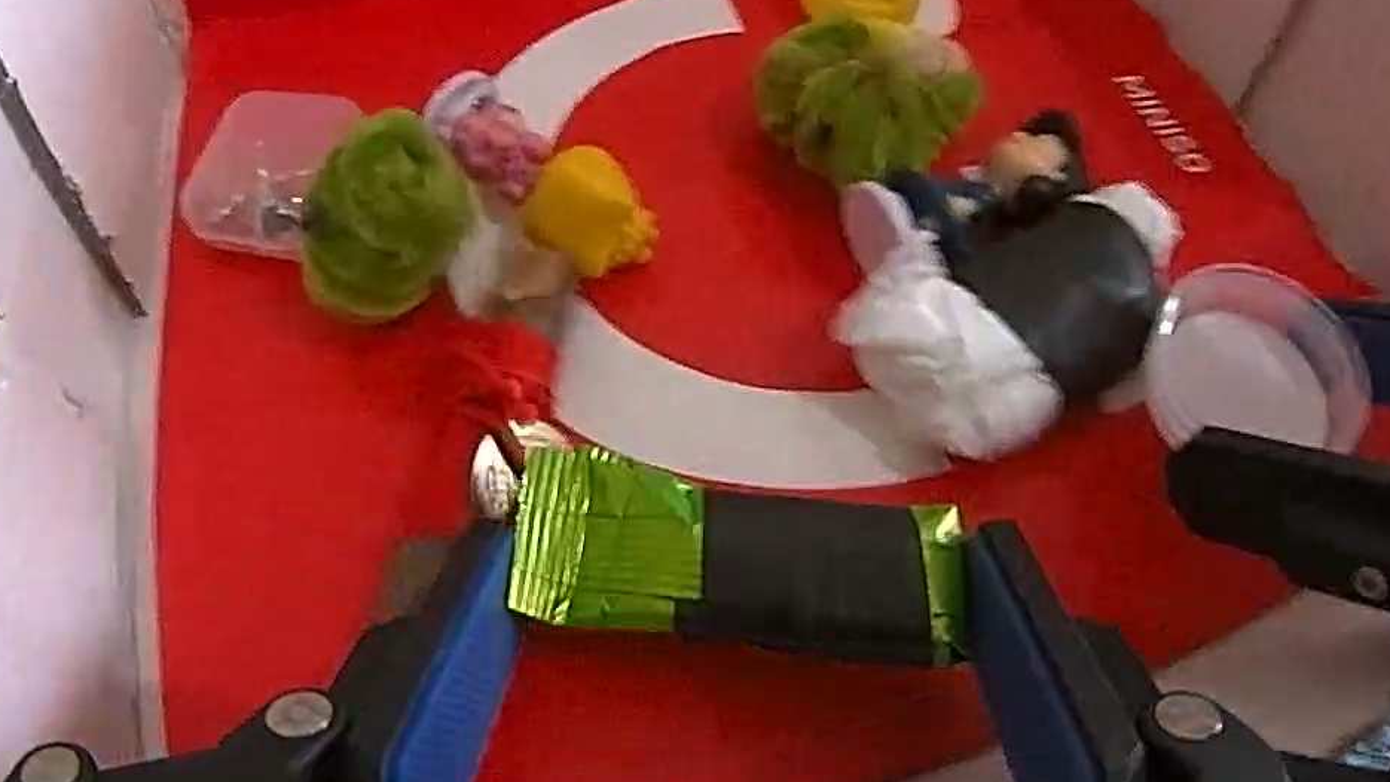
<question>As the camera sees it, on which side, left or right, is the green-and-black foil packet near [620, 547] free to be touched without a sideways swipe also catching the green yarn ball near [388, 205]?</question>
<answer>right</answer>
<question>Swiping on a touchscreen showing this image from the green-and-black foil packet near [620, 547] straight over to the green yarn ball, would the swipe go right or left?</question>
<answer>left</answer>
